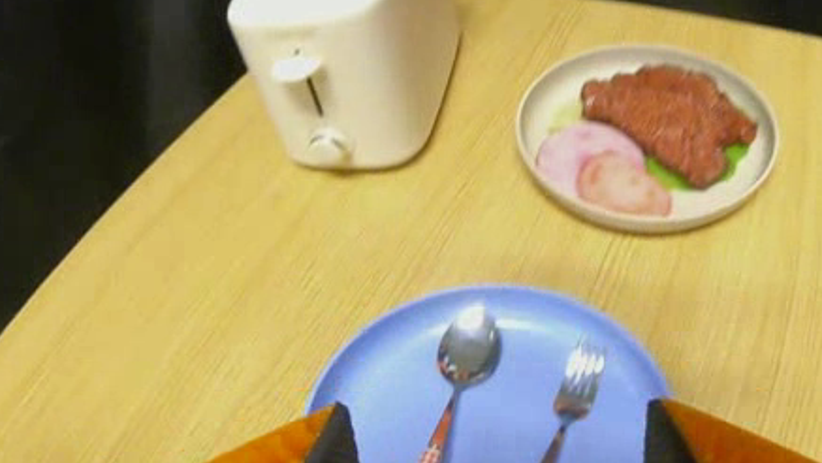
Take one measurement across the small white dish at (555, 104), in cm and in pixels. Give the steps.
Actual size ≈ 20.7 cm
Edges: (518, 139), (775, 139)
Size in pixels = 775 - 518 = 257 px
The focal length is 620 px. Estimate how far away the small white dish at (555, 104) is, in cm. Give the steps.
Distance = focal length × actual size / size in pixels = 620 × 20.7 / 257 = 49.9 cm
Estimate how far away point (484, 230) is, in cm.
43.4
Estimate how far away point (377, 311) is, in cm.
38.6
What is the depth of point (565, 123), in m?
0.512
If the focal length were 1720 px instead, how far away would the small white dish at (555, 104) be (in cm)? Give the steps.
Distance = focal length × actual size / size in pixels = 1720 × 20.7 / 257 = 138.5 cm
